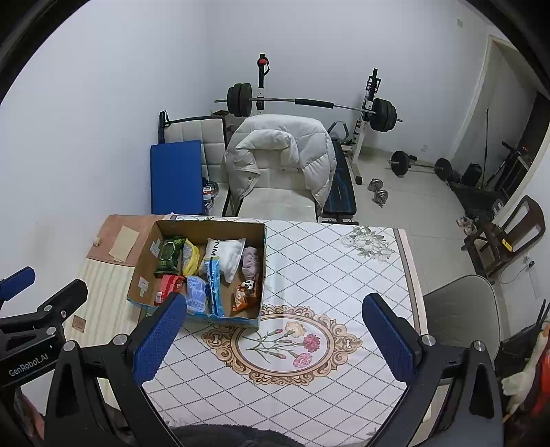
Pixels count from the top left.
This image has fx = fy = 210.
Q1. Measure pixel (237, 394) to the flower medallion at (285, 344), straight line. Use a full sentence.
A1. A straight line from pixel (237, 394) to the flower medallion at (285, 344) would be 17.5 cm long.

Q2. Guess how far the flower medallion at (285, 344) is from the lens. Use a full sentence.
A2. The range from the camera to the flower medallion at (285, 344) is 46.1 cm.

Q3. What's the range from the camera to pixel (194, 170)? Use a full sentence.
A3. Pixel (194, 170) lies at roughly 102.0 cm from the camera.

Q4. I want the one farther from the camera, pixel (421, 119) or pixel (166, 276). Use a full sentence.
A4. Between pixel (421, 119) and pixel (166, 276), the more distant from the lens is pixel (421, 119).

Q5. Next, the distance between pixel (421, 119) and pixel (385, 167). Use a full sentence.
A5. The distance of pixel (421, 119) from pixel (385, 167) is about 77.7 cm.

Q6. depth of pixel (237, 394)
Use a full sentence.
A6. The photo places pixel (237, 394) at a depth of 38.3 cm.

